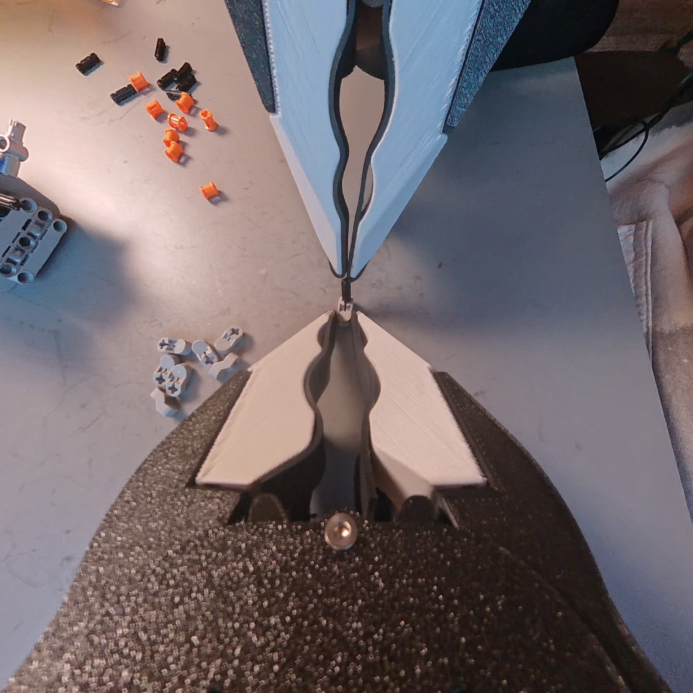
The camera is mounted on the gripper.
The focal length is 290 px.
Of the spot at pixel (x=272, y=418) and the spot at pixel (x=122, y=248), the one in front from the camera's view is the spot at pixel (x=272, y=418).
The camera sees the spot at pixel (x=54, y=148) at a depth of 0.178 meters.
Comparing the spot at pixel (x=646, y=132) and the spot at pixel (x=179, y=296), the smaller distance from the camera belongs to the spot at pixel (x=179, y=296).
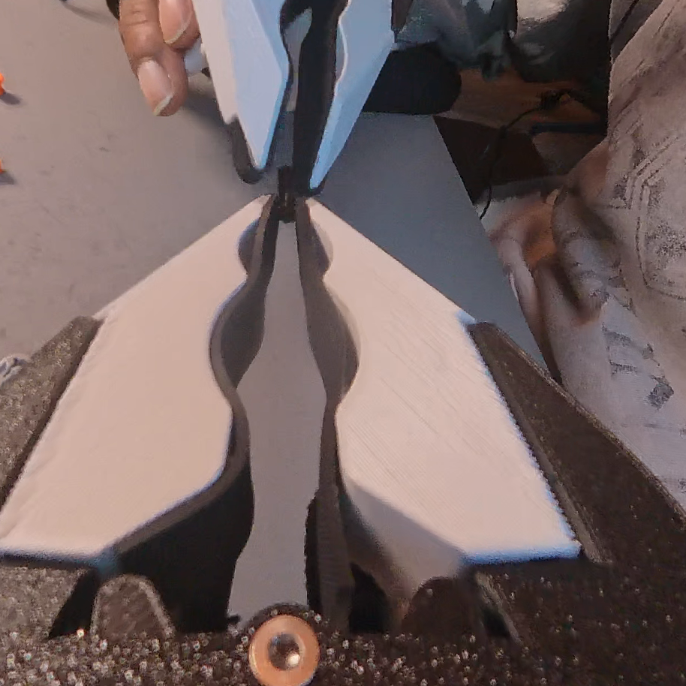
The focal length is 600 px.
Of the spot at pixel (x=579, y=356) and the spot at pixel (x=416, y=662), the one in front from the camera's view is the spot at pixel (x=416, y=662).
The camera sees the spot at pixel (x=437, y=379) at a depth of 0.089 meters.
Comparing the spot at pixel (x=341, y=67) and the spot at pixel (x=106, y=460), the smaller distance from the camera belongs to the spot at pixel (x=106, y=460).
